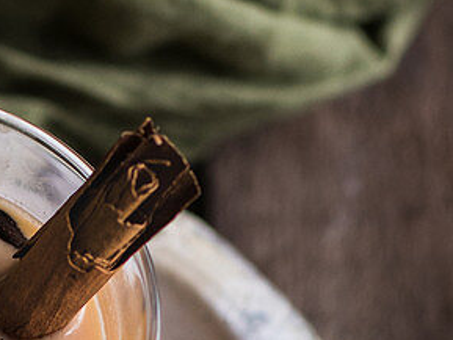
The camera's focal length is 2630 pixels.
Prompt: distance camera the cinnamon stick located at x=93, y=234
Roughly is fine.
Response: 41 cm

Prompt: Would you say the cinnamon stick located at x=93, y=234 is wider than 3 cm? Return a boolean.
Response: false

